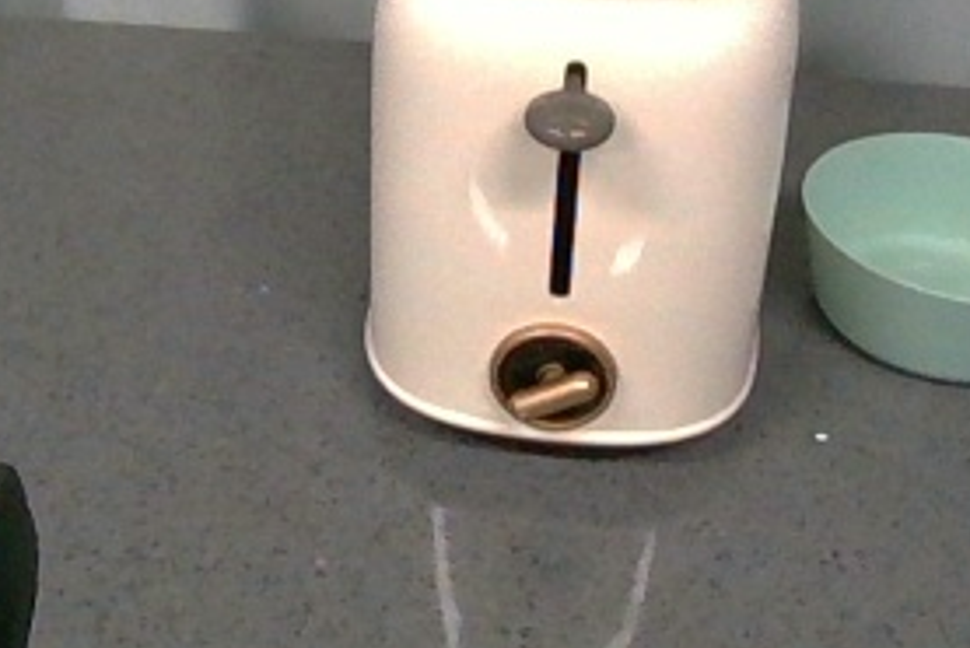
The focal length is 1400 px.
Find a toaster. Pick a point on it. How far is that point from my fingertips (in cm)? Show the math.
Where the fingertips would meet: pixel (576, 524), depth ≈ 10.2 cm
Toaster: pixel (583, 96), depth ≈ 37.1 cm
Ahead = object depth - fingertip depth = 37.1 - 10.2 = 26.9 cm
Right of the fingertips ≈ 2.5 cm
Down from the fingertips ≈ -5.7 cm
Straight-line distance = √(ahead² + right² + down²) = √(26.9² + 2.5² + (-5.7)²) = 27.6 cm
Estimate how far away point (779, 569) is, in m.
0.424
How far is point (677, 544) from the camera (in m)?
0.432
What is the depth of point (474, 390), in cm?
43.9
